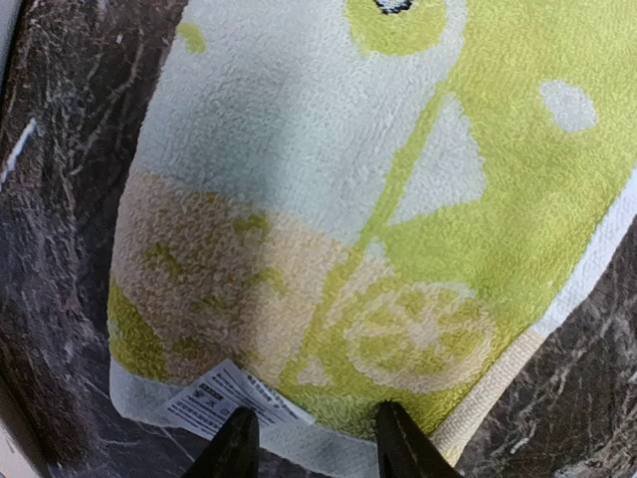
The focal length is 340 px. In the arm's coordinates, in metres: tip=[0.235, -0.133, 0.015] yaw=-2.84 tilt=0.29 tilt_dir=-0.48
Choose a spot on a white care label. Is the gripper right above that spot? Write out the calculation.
White care label: at (202, 407)
Where the gripper would land: (320, 414)
Error right in the image ≈ -0.040 m
Error up in the image ≈ -0.004 m
Image right, in the arm's axes = (cos(yaw), sin(yaw)) = (cos(-2.84), sin(-2.84)) = (-0.955, -0.297)
Image up, in the arm's axes = (-sin(yaw), cos(yaw)) = (0.297, -0.955)
Move = error right × image right + error up × image up = -0.040 × (-0.955, -0.297) + (-0.004) × (0.297, -0.955) = (0.037, 0.016) m
New position = tip + move = (0.235, -0.133) + (0.037, 0.016) = (0.272, -0.117) m
Distance to move = √(0.037² + 0.016²) = 0.040 m
Lined up (within 0.02 m)? 0.040 ≥ 0.02, so no
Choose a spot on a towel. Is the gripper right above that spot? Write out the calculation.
Towel: at (381, 191)
Where the gripper would land: (320, 414)
Error right in the image ≈ 0.016 m
Error up in the image ≈ 0.066 m
Image right, in the arm's axes = (cos(yaw), sin(yaw)) = (cos(-2.84), sin(-2.84)) = (-0.955, -0.297)
Image up, in the arm's axes = (-sin(yaw), cos(yaw)) = (0.297, -0.955)
Move = error right × image right + error up × image up = 0.016 × (-0.955, -0.297) + 0.066 × (0.297, -0.955) = (0.004, -0.068) m
New position = tip + move = (0.235, -0.133) + (0.004, -0.068) = (0.239, -0.201) m
Distance to move = √(0.004² + (-0.068)²) = 0.068 m
Lined up (within 0.02 m)? 0.068 ≥ 0.02, so no
